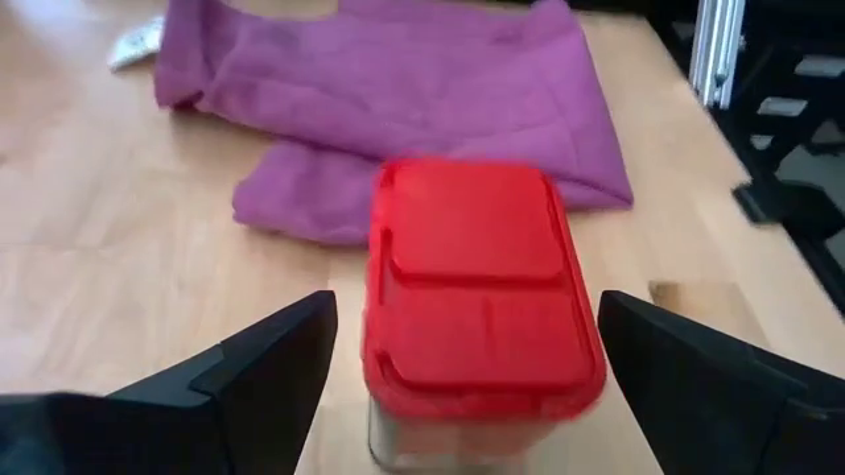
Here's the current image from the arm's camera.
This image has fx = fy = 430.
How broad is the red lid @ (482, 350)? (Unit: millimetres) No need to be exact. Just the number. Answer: 46
